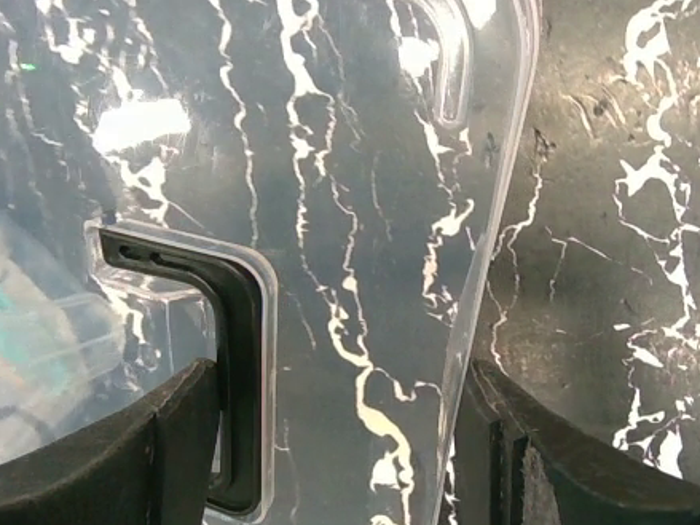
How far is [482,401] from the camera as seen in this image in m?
0.111

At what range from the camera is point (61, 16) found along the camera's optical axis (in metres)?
0.346

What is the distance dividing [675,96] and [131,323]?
291mm

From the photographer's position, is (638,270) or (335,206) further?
(335,206)

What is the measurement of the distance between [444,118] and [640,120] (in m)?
0.081

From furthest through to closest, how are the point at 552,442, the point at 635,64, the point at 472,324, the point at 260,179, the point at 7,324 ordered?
the point at 7,324 → the point at 260,179 → the point at 472,324 → the point at 635,64 → the point at 552,442

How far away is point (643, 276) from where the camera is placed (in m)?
0.256

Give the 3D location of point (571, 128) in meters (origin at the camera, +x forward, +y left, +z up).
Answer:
(0.260, -0.092, 0.056)

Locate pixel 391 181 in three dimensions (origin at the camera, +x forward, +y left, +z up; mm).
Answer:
(290, -19, 37)

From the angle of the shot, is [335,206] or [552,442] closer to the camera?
[552,442]

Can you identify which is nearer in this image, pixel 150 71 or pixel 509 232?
pixel 509 232

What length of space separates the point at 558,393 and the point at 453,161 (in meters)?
0.113

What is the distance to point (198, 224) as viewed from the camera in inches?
13.01

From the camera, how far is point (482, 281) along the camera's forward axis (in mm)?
280

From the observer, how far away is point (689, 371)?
0.830 feet

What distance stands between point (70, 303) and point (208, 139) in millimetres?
126

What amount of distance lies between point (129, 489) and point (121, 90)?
296 millimetres

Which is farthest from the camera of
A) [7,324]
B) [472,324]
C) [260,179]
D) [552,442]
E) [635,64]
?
[7,324]

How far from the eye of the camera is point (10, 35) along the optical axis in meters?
0.360

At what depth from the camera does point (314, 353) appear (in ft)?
1.034

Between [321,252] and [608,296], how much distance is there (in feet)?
0.436

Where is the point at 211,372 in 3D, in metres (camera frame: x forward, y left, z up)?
(0.133, 0.029, -0.023)

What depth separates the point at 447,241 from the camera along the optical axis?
28.4cm
